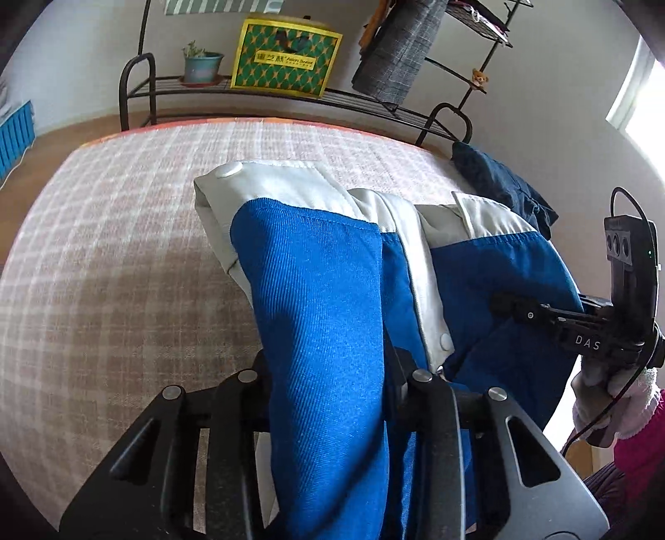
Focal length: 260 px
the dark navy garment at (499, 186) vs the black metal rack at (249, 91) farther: black metal rack
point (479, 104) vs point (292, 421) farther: point (479, 104)
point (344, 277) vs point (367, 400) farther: point (344, 277)
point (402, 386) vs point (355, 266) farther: point (355, 266)
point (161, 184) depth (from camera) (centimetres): 26.0
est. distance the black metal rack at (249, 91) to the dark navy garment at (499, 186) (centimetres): 83.5
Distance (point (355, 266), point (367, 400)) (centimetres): 5.0
